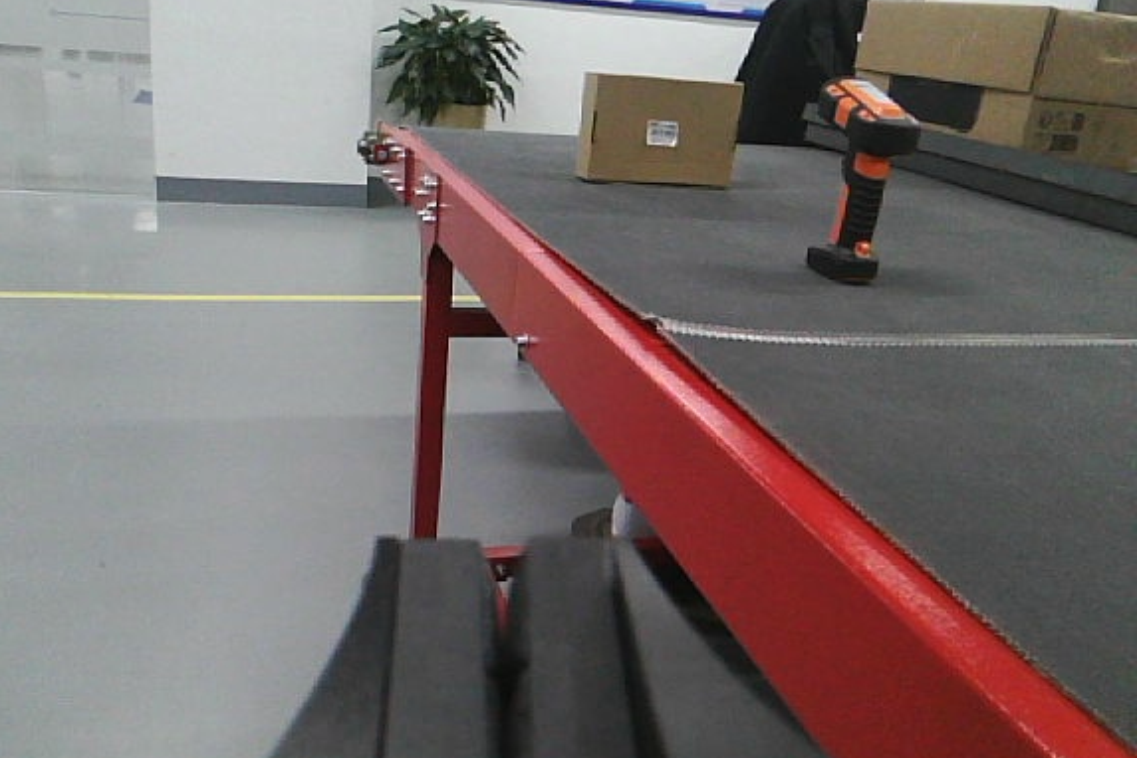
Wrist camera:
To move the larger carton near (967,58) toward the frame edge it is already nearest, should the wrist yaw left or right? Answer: Left
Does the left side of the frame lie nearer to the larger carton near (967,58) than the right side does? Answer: No
